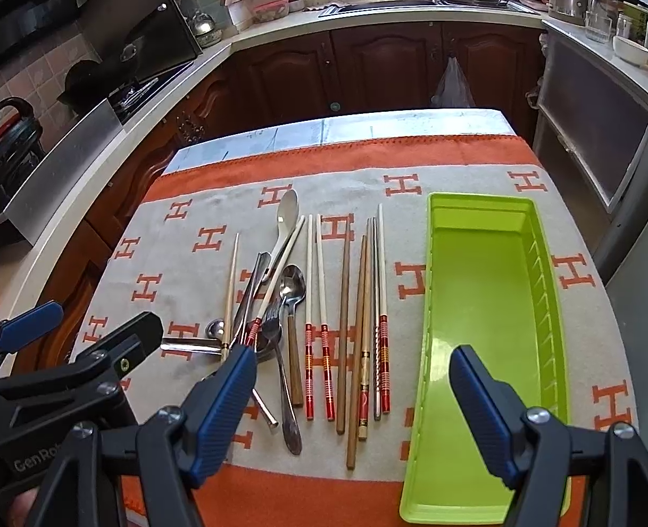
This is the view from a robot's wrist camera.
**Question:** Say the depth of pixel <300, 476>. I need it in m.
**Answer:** 0.225 metres

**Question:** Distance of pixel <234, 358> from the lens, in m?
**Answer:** 0.106 metres

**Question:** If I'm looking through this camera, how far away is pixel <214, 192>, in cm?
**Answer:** 49.1 centimetres

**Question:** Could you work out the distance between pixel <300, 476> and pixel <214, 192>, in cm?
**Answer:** 42.0 centimetres

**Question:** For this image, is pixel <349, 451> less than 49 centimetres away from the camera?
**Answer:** yes

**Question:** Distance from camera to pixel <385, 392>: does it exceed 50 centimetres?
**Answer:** no

